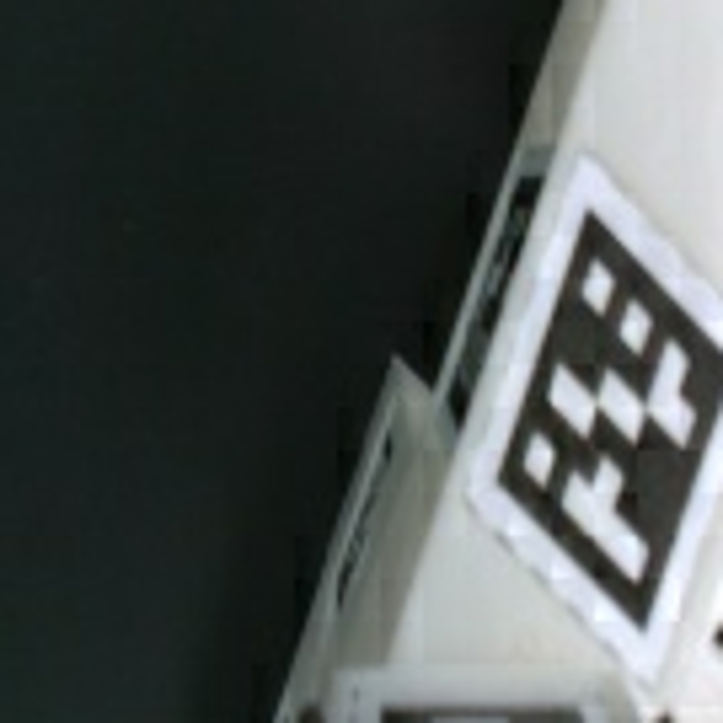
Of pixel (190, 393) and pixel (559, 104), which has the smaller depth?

Pixel (559, 104).

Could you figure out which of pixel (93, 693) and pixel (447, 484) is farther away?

Pixel (93, 693).

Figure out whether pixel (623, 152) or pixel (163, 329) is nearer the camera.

Pixel (623, 152).

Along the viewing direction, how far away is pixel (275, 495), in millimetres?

Around 194 millimeters.

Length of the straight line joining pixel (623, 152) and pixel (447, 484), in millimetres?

Around 28 millimeters.

